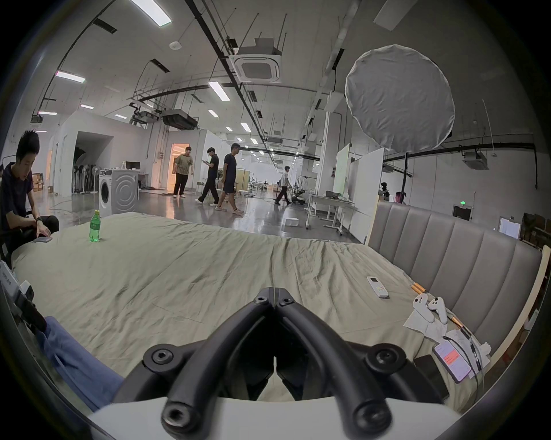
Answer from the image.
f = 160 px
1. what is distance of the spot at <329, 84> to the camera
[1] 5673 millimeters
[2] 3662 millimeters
[2]
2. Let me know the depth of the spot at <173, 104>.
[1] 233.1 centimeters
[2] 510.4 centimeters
[2]
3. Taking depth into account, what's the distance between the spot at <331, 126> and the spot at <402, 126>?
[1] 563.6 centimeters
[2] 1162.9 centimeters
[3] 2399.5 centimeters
[1]
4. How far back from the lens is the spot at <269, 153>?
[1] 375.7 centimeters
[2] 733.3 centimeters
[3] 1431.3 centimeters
[2]
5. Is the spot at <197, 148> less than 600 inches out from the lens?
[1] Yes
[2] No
[1]
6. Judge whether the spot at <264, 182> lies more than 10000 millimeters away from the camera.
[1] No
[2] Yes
[1]
